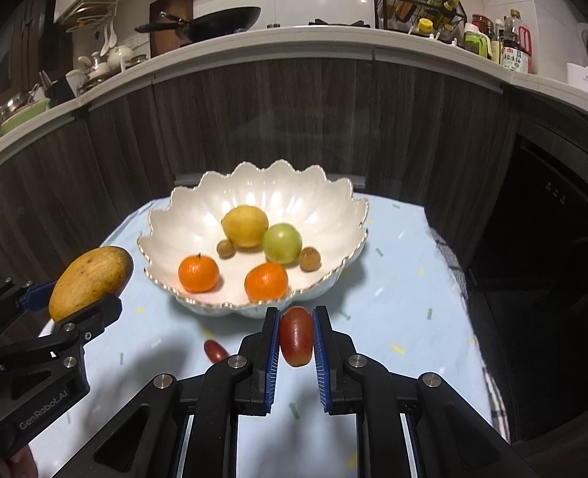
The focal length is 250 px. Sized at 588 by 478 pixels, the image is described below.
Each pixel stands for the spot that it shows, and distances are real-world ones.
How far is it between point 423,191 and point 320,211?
416mm

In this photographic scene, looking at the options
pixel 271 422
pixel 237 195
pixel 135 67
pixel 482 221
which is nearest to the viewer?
pixel 271 422

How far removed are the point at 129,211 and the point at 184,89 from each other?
1.843 ft

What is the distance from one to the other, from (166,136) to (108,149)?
292mm

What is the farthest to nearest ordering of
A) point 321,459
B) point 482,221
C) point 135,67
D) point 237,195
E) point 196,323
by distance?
point 482,221 > point 135,67 > point 237,195 > point 196,323 > point 321,459

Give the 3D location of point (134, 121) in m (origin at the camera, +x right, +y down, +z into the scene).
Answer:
(-0.504, -0.379, 0.597)

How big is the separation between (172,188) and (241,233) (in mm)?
581

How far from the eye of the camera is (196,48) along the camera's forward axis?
43.7 centimetres

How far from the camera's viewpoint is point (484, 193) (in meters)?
0.557

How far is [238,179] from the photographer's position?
39.8 centimetres

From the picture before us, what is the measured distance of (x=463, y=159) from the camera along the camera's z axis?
0.521m

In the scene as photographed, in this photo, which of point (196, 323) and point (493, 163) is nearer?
point (196, 323)

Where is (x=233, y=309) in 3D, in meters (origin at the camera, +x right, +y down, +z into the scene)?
(-0.051, 0.058, 0.195)

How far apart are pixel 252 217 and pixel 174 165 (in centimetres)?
54.3

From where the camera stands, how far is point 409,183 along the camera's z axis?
606mm

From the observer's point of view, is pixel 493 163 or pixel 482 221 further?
pixel 482 221

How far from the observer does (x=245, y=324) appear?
0.800ft

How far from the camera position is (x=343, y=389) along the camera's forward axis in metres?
0.062

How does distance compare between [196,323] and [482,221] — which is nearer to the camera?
[196,323]

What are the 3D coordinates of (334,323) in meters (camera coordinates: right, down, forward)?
(0.041, 0.086, 0.238)

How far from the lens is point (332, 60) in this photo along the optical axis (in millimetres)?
450

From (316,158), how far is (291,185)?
264 mm

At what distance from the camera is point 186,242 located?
329 millimetres
